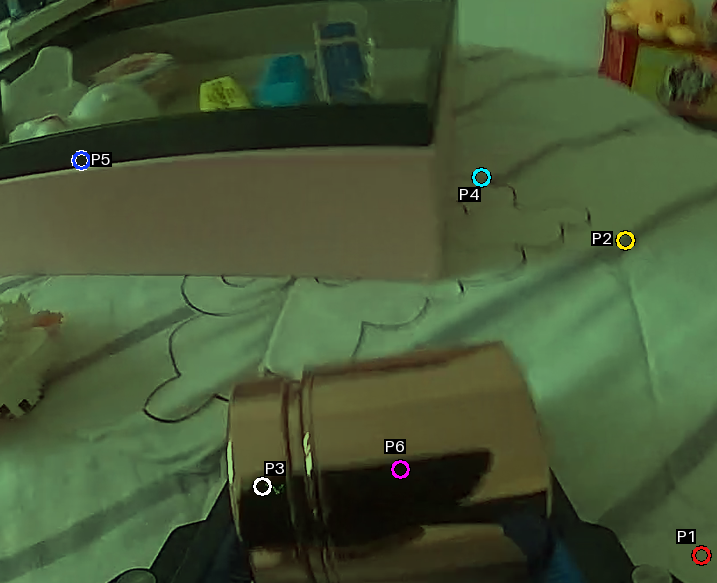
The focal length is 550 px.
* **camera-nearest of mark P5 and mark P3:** Mark P3
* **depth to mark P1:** 9.1 cm
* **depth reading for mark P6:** 8.3 cm
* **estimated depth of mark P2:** 17.1 cm
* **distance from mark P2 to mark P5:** 18.3 cm
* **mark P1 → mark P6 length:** 7.3 cm
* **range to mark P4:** 20.7 cm
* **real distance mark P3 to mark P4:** 15.8 cm
